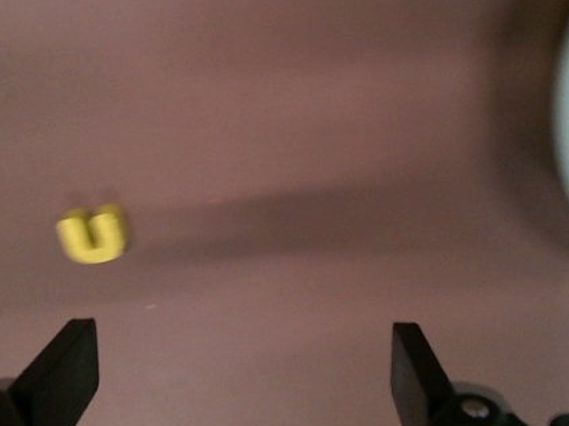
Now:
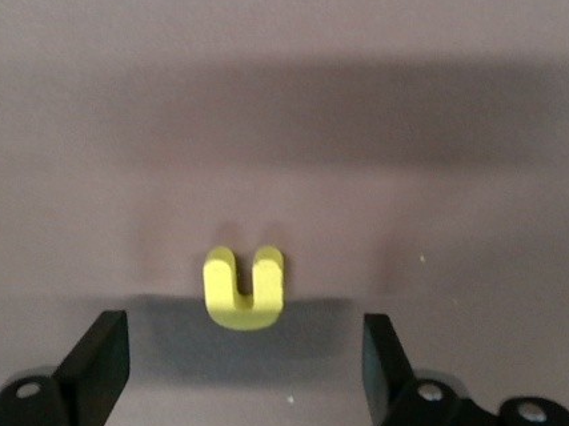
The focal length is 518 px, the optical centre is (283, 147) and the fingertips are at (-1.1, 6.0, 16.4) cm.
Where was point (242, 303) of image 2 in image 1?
[92, 245]
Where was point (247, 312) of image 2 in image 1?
[96, 251]
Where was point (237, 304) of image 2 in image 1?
[89, 246]
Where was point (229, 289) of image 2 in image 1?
[81, 237]
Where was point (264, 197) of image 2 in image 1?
[96, 171]
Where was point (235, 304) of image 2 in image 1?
[87, 246]
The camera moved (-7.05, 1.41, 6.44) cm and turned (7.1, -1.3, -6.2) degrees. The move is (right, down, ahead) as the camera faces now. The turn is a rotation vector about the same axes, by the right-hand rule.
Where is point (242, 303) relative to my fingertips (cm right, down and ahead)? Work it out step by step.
In image 1: (92, 245)
Lens distortion: small
Corrected for the turn = (92, 245) rotated by (-7.1, 1.3, 6.2) degrees = (87, 291)
Shift in x = 87 - 242 = -155 px
Pixels from centre = 87 - 283 = -196 px
Depth = (focal length * move right - pixels from centre * move ahead) / shift = (518 * (-7.05) - (-196) * 6.44) / (-155) = (-3651.9 - (-1262.24)) / (-155) = -2389.66 / (-155) = 15.4 cm
Right of the camera = (x - centre x) * depth / focal length = (242 - 283) * 15.4 / 518 = -1.2 cm
Down from the camera = (y - centre y) * depth / focal length = (303 - 147) * 15.4 / 518 = 4.6 cm
Offset = (right, down, depth) - fingertips = (-1.2, 4.6, 15.4) - (-1.1, 6.0, 16.4) = (-0.1, -1.4, -1.0) cm
Between the fingers? maybe
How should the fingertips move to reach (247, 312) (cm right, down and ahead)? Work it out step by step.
In image 1: (96, 251)
Lens distortion: small
Corrected for the turn = (96, 251) rotated by (-7.1, 1.3, 6.2) degrees = (90, 298)
Shift in x = 90 - 247 = -157 px
Pixels from centre = 90 - 283 = -193 px
Depth = (focal length * move right - pixels from centre * move ahead) / shift = (518 * (-7.05) - (-193) * 6.44) / (-157) = (-3651.9 - (-1242.92)) / (-157) = -2408.98 / (-157) = 15.3 cm
Right of the camera = (x - centre x) * depth / focal length = (247 - 283) * 15.3 / 518 = -1.1 cm
Down from the camera = (y - centre y) * depth / focal length = (312 - 147) * 15.3 / 518 = 4.9 cm
Offset = (right, down, depth) - fingertips = (-1.1, 4.9, 15.3) - (-1.1, 6.0, 16.4) = (0.0, -1.1, -1.1) cm
Between the fingers? maybe
